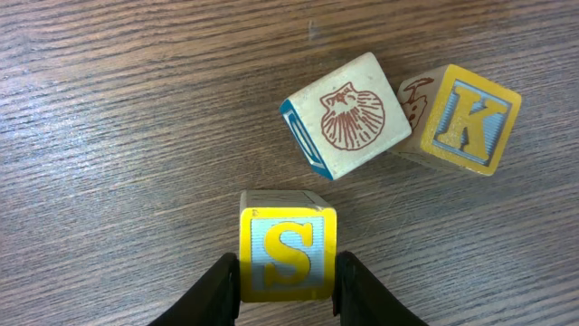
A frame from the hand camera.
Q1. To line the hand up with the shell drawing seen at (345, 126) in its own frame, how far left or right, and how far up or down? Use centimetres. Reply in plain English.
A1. Aligning the claw with the shell drawing seen at (345, 126) in the gripper frame takes 1.8 cm right and 4.3 cm up.

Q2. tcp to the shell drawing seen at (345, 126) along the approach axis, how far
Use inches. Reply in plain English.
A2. Projected onto the approach axis, the distance from the fingertips to the shell drawing seen at (345, 126) comes to 0.6 in.

